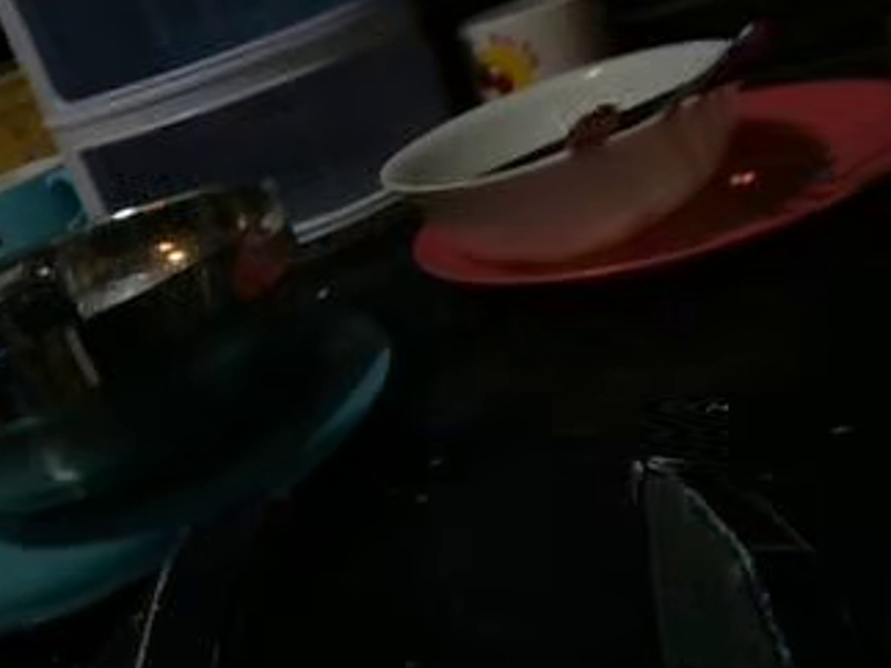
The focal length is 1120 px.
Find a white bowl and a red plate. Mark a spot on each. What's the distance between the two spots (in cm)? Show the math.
White bowl: at (569, 205), depth ~ 40.9 cm
Red plate: at (812, 142), depth ~ 44.7 cm
Difference across the image ~ 10.9 cm
Depth difference = 44.7 - 40.9 = 3.8 cm
Total distance = sqrt(difference across the image**2 + depth difference**2) = sqrt(10.9**2 + 3.8**2) = 11.5 cm
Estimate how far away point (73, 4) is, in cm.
58.1
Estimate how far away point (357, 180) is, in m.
0.604
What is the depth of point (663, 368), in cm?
33.6
